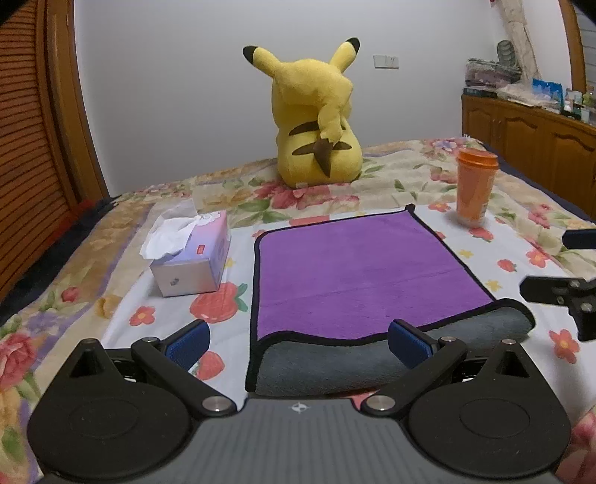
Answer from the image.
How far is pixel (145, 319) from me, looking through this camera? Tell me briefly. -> Pixel (145, 319) has a depth from the camera of 31.9 centimeters.
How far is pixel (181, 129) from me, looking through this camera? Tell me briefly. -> Pixel (181, 129) has a depth from the camera of 142.4 centimeters.
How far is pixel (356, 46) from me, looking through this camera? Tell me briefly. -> Pixel (356, 46) has a depth from the camera of 64.7 centimeters.
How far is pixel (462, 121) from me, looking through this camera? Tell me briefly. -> Pixel (462, 121) has a depth from the camera of 154.9 centimeters.
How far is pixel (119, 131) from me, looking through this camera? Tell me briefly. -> Pixel (119, 131) has a depth from the camera of 134.0 centimeters.
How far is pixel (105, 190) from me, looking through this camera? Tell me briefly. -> Pixel (105, 190) has a depth from the camera of 146.5 centimeters.
